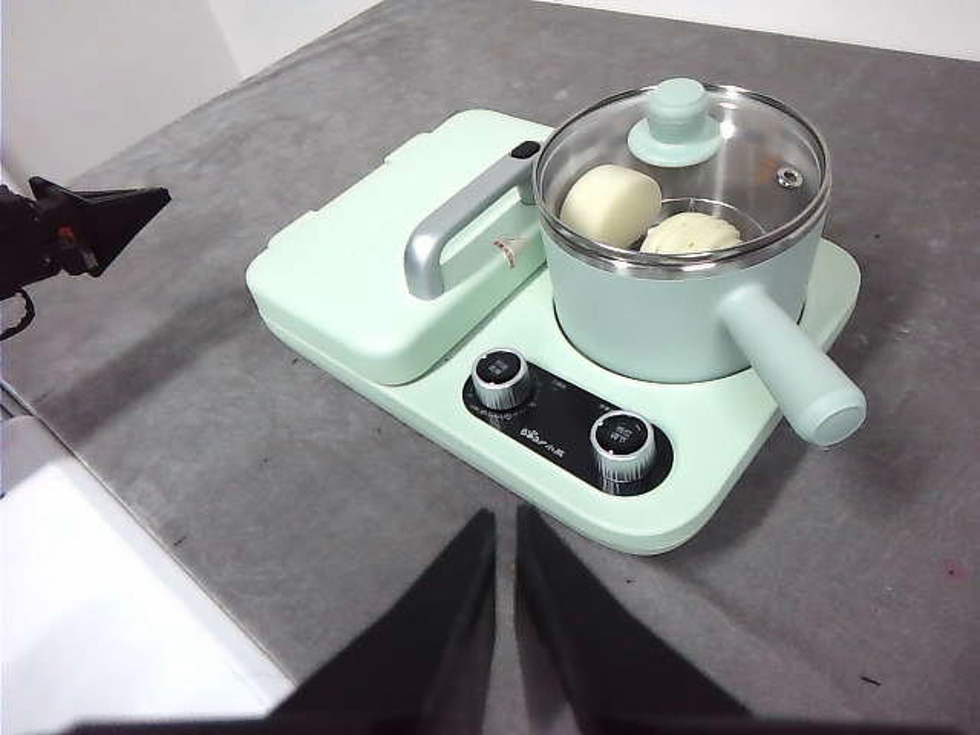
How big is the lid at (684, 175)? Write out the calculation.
Physical size ≈ 15.3 cm
Edge pixels: (538, 201), (825, 152)
Size in the image = √((825 − 538)² + (201 − 152)²) = 291 px
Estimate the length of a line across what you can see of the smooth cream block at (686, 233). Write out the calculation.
Physical size ≈ 4.9 cm
Edge pixels: (648, 233), (738, 233)
Size in the image = 738 − 648 = 90 px
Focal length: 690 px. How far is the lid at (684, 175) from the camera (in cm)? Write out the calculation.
Distance = focal length × physical size / size in the image = 690 × 15.3 / 291 = 36.3 cm
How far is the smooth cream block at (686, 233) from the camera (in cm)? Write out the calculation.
Distance = focal length × physical size / size in the image = 690 × 4.9 / 90 = 37.6 cm
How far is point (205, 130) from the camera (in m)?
0.839
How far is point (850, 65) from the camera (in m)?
0.693
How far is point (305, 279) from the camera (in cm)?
46.1
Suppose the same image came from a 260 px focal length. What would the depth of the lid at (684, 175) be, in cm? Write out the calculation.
Distance = focal length × physical size / size in the image = 260 × 15.3 / 291 = 13.7 cm
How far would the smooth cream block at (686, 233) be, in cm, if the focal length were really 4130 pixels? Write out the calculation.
Distance = focal length × physical size / size in the image = 4130 × 4.9 / 90 = 224.9 cm
